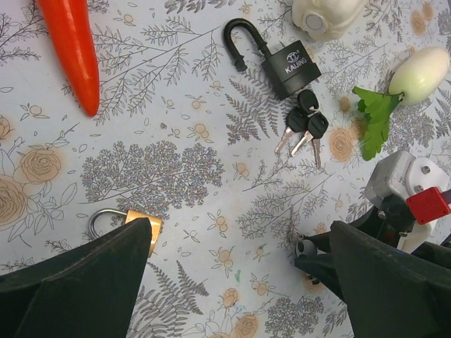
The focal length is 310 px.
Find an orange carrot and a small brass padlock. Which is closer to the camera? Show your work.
Orange carrot: pixel (65, 15), depth: about 22.9 cm
Small brass padlock: pixel (157, 220), depth: about 27.6 cm
Compare the depths: 22.9 < 27.6
Closer to the camera: orange carrot
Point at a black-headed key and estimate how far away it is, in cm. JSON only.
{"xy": [308, 103], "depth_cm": 35.2}
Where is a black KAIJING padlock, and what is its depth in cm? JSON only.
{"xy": [290, 70], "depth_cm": 33.3}
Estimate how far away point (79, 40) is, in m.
0.24
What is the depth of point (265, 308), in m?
0.34
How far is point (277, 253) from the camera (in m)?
0.35
